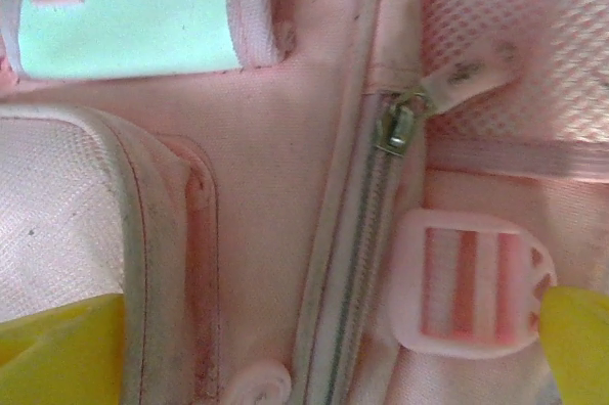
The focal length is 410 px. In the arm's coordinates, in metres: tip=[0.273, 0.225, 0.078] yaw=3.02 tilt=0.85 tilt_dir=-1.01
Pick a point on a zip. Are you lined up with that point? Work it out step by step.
Zip: at (397, 124)
Spot straight below the gripper: (347, 309)
Offset right in the image ≈ 0.016 m
Offset up in the image ≈ 0.042 m
Image right, in the arm's axes = (cos(yaw), sin(yaw)) = (cos(3.02), sin(3.02)) = (-0.993, 0.121)
Image up, in the arm's axes = (-sin(yaw), cos(yaw)) = (-0.121, -0.993)
Move = offset right · image right + offset up · image up = 0.016 · (-0.993, 0.121) + 0.042 · (-0.121, -0.993) = (-0.021, -0.040) m
Target = tip + move = (0.273, 0.225) + (-0.021, -0.040) = (0.252, 0.185) m
Distance to move = √((-0.021)² + (-0.040)²) = 0.045 m
Lined up (within 0.02 m)? 0.045 ≥ 0.02, so no
